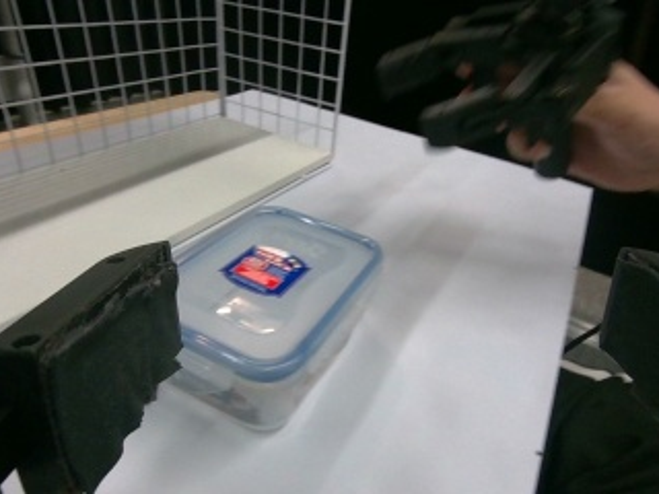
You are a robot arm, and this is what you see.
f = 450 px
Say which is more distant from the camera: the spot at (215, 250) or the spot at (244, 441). the spot at (215, 250)
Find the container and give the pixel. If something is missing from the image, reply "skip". (266, 299)
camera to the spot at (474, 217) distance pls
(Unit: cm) around 41.8 cm
